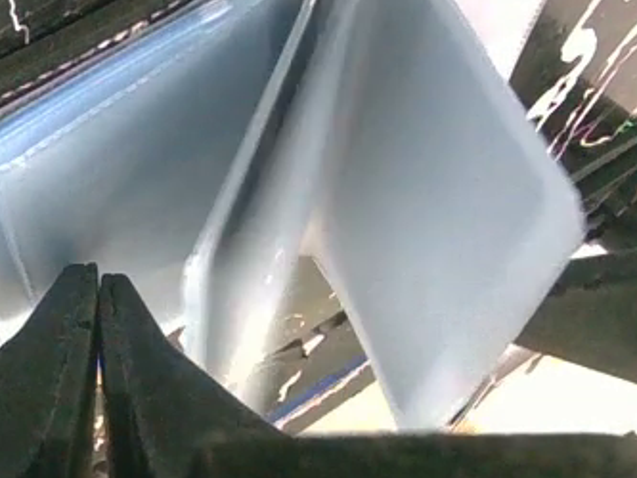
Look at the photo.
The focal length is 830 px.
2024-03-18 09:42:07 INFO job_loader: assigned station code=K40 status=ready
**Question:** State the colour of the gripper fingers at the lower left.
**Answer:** The gripper fingers are black.

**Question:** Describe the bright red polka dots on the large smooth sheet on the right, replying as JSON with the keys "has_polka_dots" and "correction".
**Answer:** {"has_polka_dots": false, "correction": "The sheet has no red polka dots; it is plain, pale grey-blue."}

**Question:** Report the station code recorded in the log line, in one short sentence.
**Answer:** The station code is K40.

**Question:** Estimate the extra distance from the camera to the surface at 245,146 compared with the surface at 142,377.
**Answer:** 5.9 centimeters

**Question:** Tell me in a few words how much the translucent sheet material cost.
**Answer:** Can't tell from a photo.

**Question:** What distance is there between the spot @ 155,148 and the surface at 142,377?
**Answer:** 5.7 centimeters

